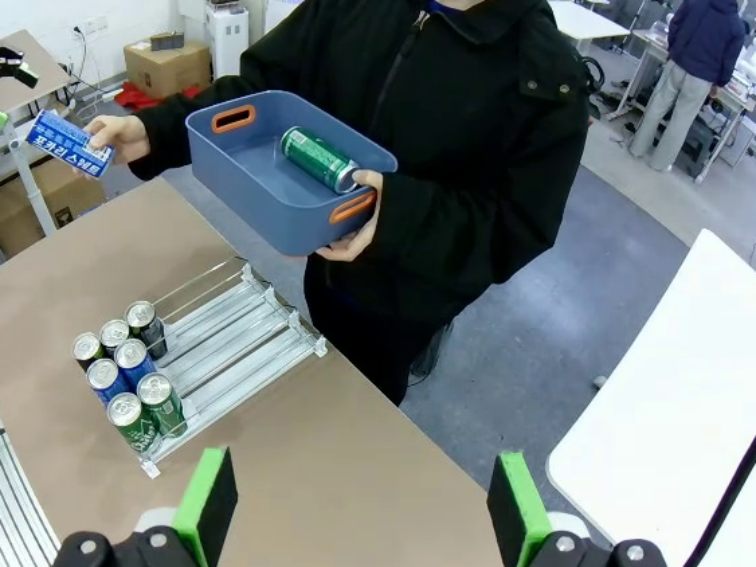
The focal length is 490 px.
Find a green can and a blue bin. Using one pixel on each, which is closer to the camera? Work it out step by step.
Green can: at (318, 157), depth ≈ 68.0 cm
Blue bin: at (250, 182), depth ≈ 58.4 cm
Comparison: 58.4 < 68.0
Closer to the camera: blue bin
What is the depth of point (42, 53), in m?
1.60
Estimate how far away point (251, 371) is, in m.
0.83
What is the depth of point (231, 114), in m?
0.69
